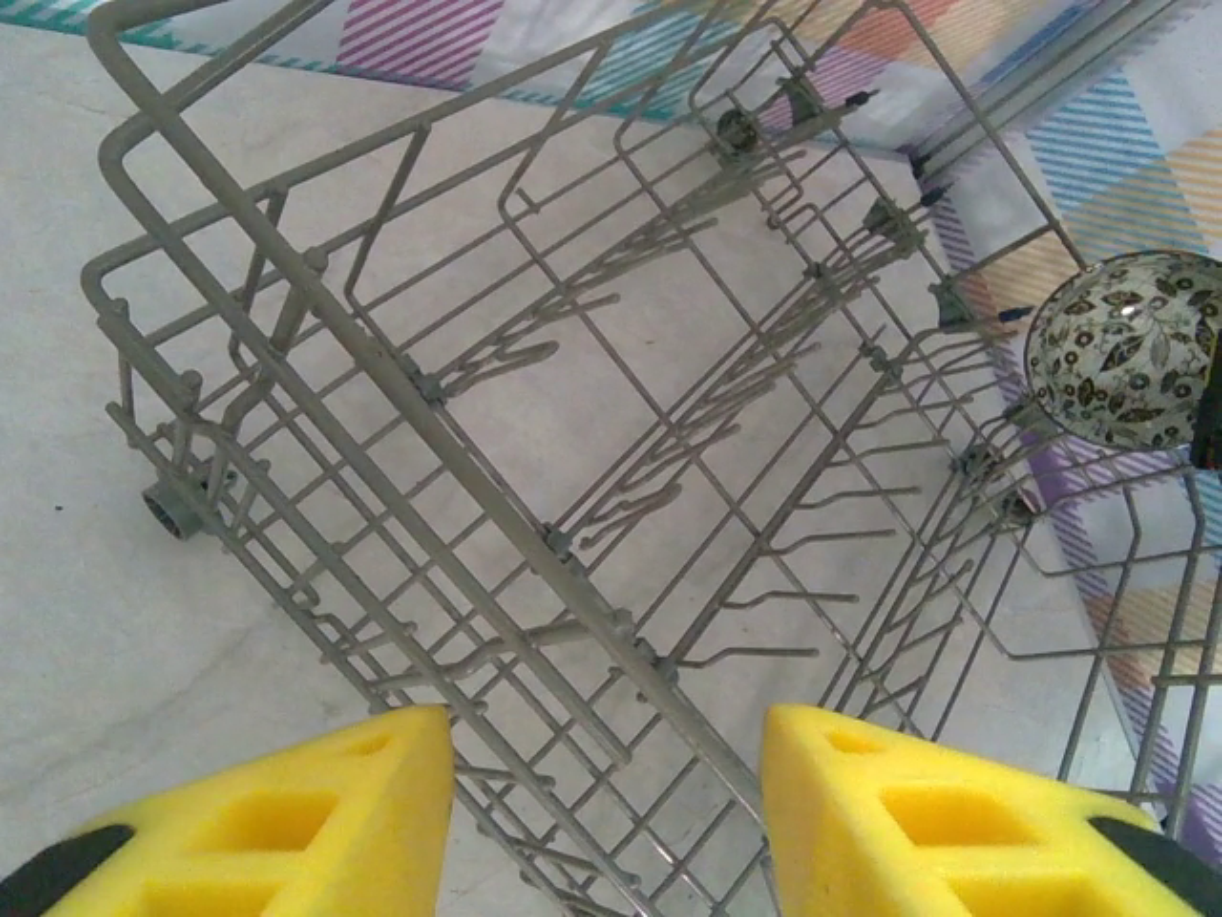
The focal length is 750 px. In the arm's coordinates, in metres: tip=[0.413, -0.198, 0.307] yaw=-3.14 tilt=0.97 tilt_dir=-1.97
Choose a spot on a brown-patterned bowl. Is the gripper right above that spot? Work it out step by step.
Brown-patterned bowl: at (1121, 339)
Where the gripper would land: (274, 773)
Gap right in the image ≈ 0.352 m
Gap up in the image ≈ 0.206 m
Image right, in the arm's axes = (cos(yaw), sin(yaw)) = (cos(-3.14), sin(-3.14)) = (-1.000, -0.002)
Image up, in the arm's axes = (-sin(yaw), cos(yaw)) = (0.002, -1.000)
Move = gap right × image right + gap up × image up = 0.352 × (-1.000, -0.002) + 0.206 × (0.002, -1.000) = (-0.352, -0.207) m
New position = tip + move = (0.413, -0.198) + (-0.352, -0.207) = (0.061, -0.405) m
Distance to move = √((-0.352)² + (-0.207)²) = 0.408 m
Lined up (within 0.02 m)? 0.408 ≥ 0.02, so no
